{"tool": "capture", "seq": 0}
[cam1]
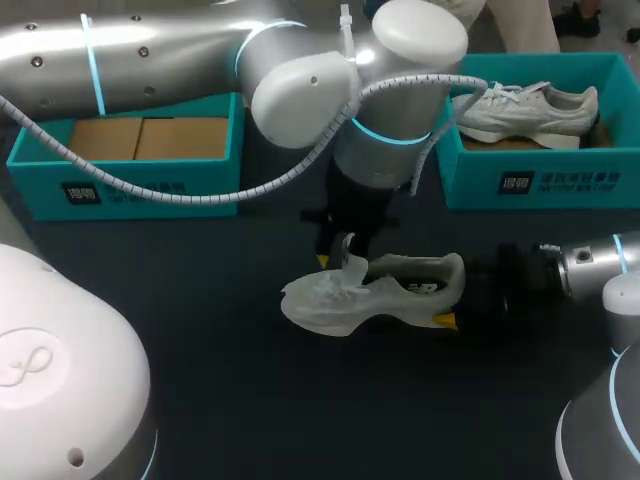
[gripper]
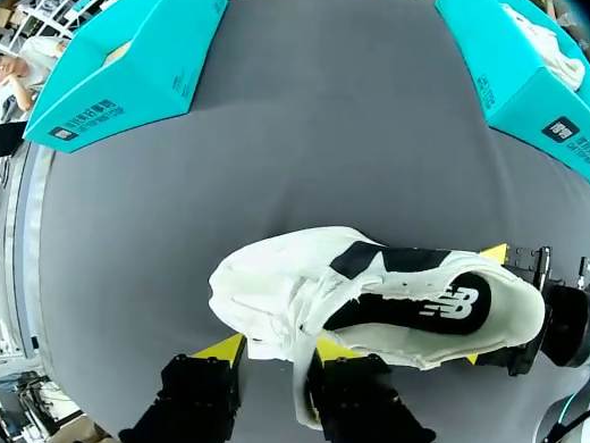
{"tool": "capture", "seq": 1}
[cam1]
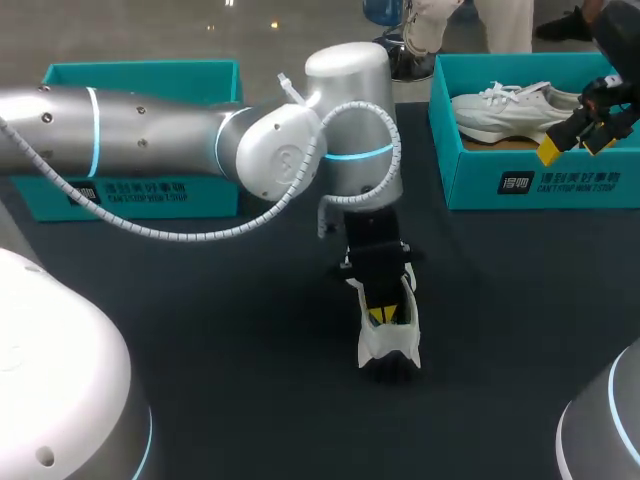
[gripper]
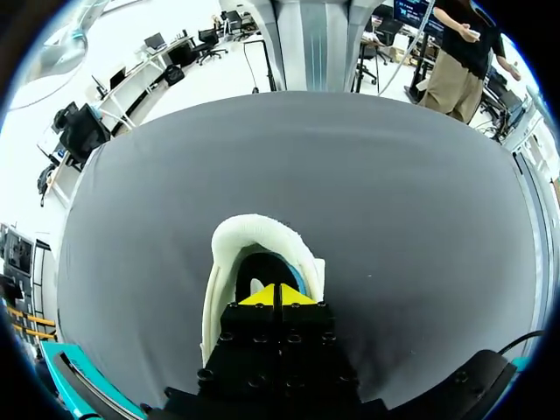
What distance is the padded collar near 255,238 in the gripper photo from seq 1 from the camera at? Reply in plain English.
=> The padded collar near 255,238 in the gripper photo from seq 1 sits about 97 millimeters away.
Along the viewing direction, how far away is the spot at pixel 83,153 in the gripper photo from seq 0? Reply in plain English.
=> About 325 millimeters.
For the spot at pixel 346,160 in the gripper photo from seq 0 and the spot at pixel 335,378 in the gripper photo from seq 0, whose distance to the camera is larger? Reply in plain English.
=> The spot at pixel 346,160 in the gripper photo from seq 0 is deeper.
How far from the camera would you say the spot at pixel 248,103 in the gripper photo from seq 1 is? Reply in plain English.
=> 318 millimeters from the camera.
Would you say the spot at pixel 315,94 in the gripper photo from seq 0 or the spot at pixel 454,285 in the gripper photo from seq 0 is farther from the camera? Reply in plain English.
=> That's the spot at pixel 315,94 in the gripper photo from seq 0.
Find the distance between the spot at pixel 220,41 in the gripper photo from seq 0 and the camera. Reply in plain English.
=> 294 millimeters, roughly.
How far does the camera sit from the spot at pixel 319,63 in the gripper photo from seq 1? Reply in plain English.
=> The depth is 438 millimeters.
